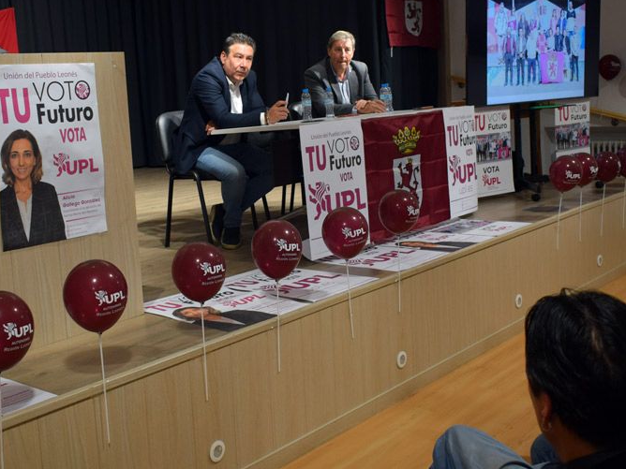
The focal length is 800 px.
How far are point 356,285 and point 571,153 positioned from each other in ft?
9.60

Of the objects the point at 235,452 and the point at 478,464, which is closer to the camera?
the point at 478,464

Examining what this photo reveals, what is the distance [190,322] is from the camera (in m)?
2.65

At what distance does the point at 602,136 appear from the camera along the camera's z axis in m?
7.09

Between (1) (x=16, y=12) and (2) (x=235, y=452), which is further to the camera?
(1) (x=16, y=12)

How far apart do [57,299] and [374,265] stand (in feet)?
4.39

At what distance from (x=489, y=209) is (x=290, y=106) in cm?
152

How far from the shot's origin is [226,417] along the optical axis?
243 centimetres

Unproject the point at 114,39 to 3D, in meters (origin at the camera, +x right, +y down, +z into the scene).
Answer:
(-2.38, -2.34, 9.44)

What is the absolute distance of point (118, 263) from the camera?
2.65 m

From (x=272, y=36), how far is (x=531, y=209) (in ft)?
15.1

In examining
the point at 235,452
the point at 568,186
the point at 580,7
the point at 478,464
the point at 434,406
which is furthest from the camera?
the point at 580,7

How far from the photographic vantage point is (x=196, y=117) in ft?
14.0

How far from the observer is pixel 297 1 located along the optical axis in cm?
814

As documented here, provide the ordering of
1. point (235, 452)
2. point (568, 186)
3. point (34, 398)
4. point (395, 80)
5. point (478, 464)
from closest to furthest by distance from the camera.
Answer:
point (478, 464) < point (34, 398) < point (235, 452) < point (568, 186) < point (395, 80)

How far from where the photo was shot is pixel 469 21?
15.5ft

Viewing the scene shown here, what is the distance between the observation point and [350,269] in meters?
3.27

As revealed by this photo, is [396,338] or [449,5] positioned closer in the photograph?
[396,338]

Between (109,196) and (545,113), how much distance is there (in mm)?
5876

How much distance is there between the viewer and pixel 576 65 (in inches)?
223

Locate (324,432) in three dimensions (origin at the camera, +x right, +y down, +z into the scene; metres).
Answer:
(0.04, 0.69, 2.80)

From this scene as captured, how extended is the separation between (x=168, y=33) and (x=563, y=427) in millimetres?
8986

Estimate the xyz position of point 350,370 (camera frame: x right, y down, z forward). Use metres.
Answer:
(0.14, 0.49, 2.92)
